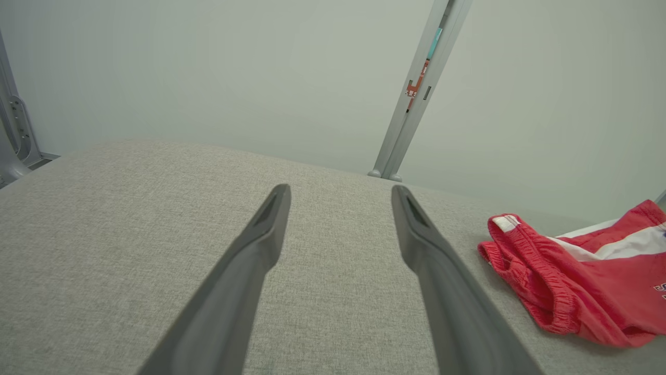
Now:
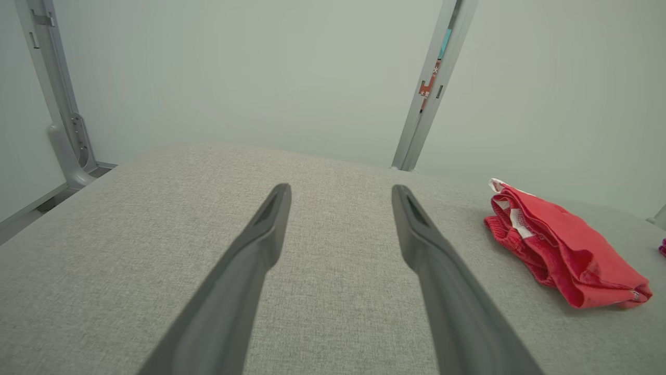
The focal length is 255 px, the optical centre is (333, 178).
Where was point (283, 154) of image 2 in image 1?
[249, 157]
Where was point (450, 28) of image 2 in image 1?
[441, 27]
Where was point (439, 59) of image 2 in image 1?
[428, 59]
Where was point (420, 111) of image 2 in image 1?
[406, 111]
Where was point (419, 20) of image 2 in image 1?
[410, 13]
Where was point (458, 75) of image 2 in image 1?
[447, 77]
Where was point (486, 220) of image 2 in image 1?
[481, 245]
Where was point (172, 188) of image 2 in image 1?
[96, 203]
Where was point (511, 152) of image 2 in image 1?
[495, 160]
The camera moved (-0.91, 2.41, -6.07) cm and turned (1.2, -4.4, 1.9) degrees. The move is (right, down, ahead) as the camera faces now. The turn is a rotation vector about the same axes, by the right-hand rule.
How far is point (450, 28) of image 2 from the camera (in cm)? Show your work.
Match in image 1: (441, 27)
Lens distortion: small
Corrected for the turn = (441, 27) rotated by (-1.2, 4.4, -1.9) degrees = (458, 25)
Disparity in x = 458 − 450 = 8 px, too small to triangulate
Estimated depth ≈ 62.2 cm
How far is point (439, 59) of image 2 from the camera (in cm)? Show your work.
Match in image 1: (428, 59)
Lens distortion: small
Corrected for the turn = (428, 59) rotated by (-1.2, 4.4, -1.9) degrees = (446, 58)
Disparity in x = 446 − 439 = 7 px, too small to triangulate
Estimated depth ≈ 65.9 cm
